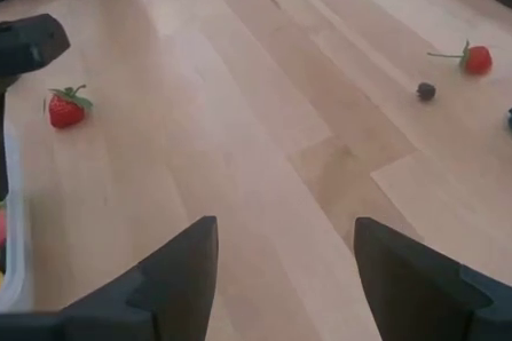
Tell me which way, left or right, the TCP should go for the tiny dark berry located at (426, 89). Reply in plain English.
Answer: The tiny dark berry located at (426, 89) is positioned to the gripper's right.
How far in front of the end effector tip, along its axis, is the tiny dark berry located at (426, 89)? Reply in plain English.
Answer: The approach depth from the fingertips to the tiny dark berry located at (426, 89) is about 231 millimeters.
